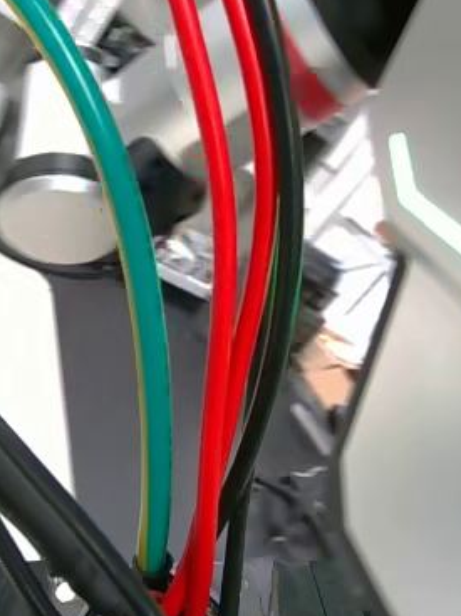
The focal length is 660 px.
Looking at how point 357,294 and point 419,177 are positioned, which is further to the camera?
point 357,294

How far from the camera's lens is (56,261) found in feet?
1.324

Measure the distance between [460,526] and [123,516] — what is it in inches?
68.18

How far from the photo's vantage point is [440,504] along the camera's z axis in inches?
7.09

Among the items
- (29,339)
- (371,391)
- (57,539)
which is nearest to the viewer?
(57,539)

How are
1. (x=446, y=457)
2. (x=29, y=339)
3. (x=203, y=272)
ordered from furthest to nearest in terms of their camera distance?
(x=203, y=272) > (x=29, y=339) > (x=446, y=457)

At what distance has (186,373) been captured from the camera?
2.626m

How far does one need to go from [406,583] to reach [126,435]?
1.960m

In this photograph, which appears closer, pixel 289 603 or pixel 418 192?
pixel 289 603

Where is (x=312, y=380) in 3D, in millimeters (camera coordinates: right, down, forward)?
(424, 376, 3507)

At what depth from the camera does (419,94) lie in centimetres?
19.0

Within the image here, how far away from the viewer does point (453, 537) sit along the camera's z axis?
0.571 ft

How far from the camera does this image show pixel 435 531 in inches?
7.13

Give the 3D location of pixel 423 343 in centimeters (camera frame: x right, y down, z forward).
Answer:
(5.5, 1.0, 19.4)

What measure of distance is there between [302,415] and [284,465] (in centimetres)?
36.6

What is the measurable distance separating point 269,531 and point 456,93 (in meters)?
2.649

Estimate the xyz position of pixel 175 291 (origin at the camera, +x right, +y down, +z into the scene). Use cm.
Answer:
(-26.7, -8.1, 313.2)

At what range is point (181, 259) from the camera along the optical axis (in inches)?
118.33

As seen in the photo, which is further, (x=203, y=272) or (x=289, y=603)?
(x=203, y=272)

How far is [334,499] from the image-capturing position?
0.233 metres

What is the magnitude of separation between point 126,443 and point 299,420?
1.419 m

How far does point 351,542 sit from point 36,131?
28.2 centimetres

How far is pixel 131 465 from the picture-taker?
198.0 centimetres
